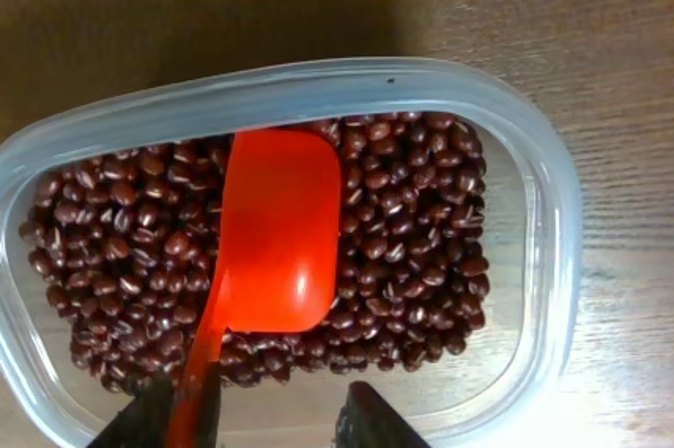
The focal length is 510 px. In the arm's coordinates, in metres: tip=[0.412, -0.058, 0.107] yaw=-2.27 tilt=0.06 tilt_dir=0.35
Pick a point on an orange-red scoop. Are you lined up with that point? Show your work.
Orange-red scoop: pixel (274, 275)
Going straight down, the gripper lands at: (273, 283)
Gap right in the picture ≈ -0.001 m
Gap up in the picture ≈ 0.002 m
Picture right, in the arm's axes = (cos(yaw), sin(yaw)) = (cos(-2.27), sin(-2.27)) = (-0.644, -0.765)
Picture up, in the arm's axes = (-sin(yaw), cos(yaw)) = (0.765, -0.644)
Move = gap right · picture right + gap up · picture up = -0.001 · (-0.644, -0.765) + 0.002 · (0.765, -0.644) = (0.002, -0.001) m
Target = tip + move = (0.412, -0.058) + (0.002, -0.001) = (0.414, -0.059) m
Distance to move = √(0.002² + (-0.001)²) = 0.002 m
Lined up (within 0.02 m)? 0.002 < 0.02, so yes
